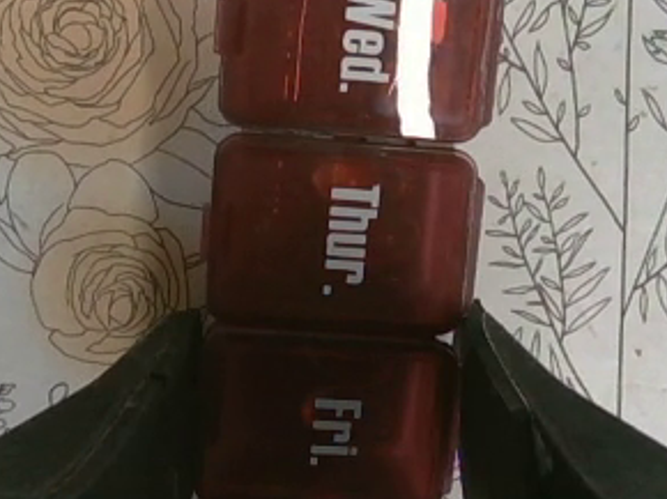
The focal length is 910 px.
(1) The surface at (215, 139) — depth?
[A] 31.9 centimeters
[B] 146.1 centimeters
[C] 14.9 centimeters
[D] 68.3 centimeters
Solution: C
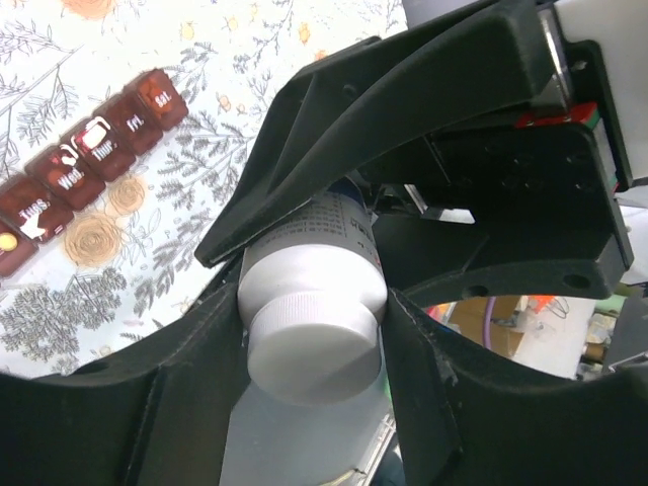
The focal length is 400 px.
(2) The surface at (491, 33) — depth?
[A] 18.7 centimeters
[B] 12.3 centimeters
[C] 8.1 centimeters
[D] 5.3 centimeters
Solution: C
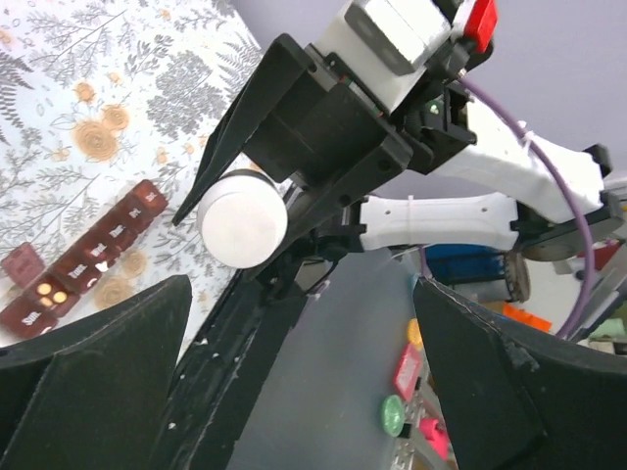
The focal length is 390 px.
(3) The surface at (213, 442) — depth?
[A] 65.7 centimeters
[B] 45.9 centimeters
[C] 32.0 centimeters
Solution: B
